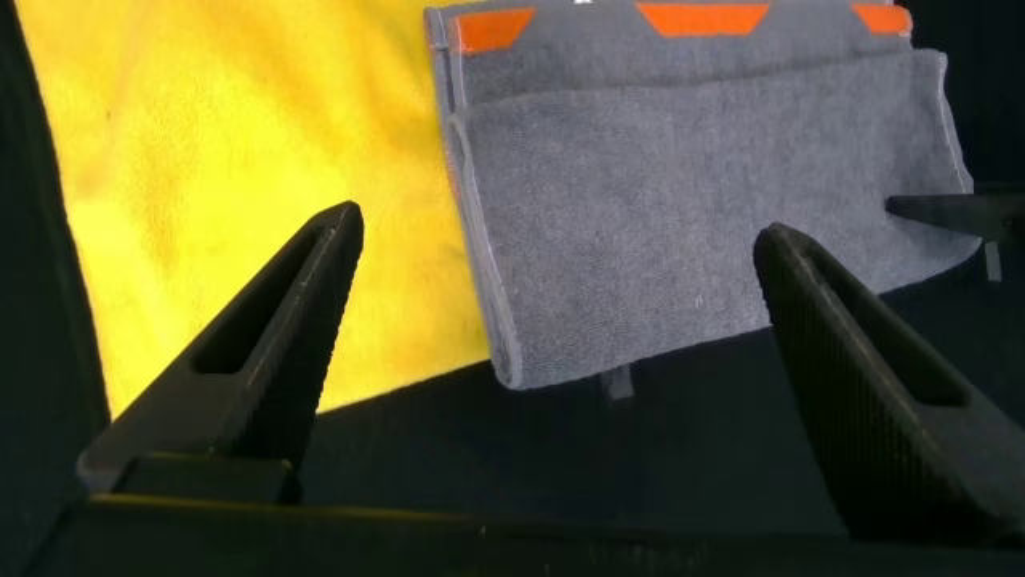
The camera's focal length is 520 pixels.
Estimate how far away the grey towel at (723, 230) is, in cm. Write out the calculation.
Real span ≈ 14.4 cm
Edges: (693, 85), (744, 331)
Span in the image = sqrt((744 - 693)^2 + (331 - 85)^2) = 251 px
Depth = focal length * real span / span in the image = 520 * 14.4 / 251 = 29.8 cm
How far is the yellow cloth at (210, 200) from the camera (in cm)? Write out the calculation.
Real span ≈ 16.9 cm
Edges: (70, 218), (443, 171)
Span in the image = sqrt((443 - 70)^2 + (218 - 171)^2) = 376 px
Depth = focal length * real span / span in the image = 520 * 16.9 / 376 = 23.4 cm
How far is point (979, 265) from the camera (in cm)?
36.8
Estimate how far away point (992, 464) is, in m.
0.070
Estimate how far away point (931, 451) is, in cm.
7.2
